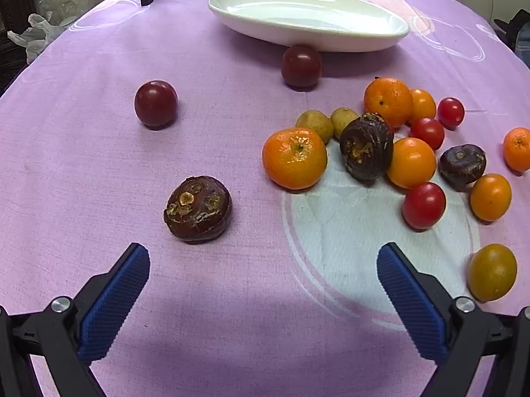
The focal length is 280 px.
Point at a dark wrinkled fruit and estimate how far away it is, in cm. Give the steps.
Position in the image: (197, 215)
Edge pixels: (174, 235), (224, 185)
Apparent size = √((224 - 174)² + (235 - 185)²) = 71 px
Actual size ≈ 4.2 cm
Depth = focal length × actual size / apparent size = 280 × 4.2 / 71 = 16.6 cm
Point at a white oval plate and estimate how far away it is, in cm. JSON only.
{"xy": [325, 21], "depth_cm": 35.0}
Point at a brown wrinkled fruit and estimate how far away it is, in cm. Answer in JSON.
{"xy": [461, 164], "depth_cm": 17.6}
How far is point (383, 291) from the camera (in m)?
0.144
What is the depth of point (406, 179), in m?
0.175
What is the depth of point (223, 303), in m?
0.142
